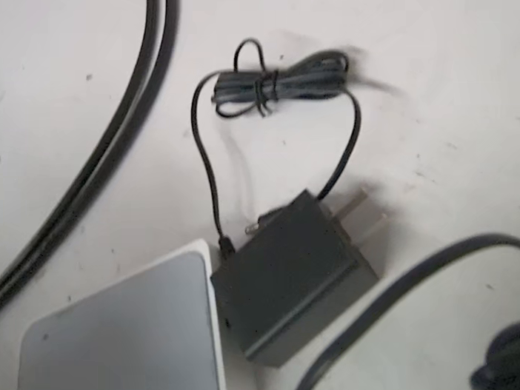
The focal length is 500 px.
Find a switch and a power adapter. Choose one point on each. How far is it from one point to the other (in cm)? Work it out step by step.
Switch: at (115, 371), depth ≈ 19.2 cm
Power adapter: at (292, 294), depth ≈ 16.7 cm
Gap across the image ≈ 7.6 cm
Depth gap = 19.2 - 16.7 = 2.5 cm
Straight-line distance = √(gap across the image² + depth gap²) = √(7.6² + 2.5²) = 8.0 cm
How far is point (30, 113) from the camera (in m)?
0.34
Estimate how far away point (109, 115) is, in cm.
29.6
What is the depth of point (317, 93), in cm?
22.4
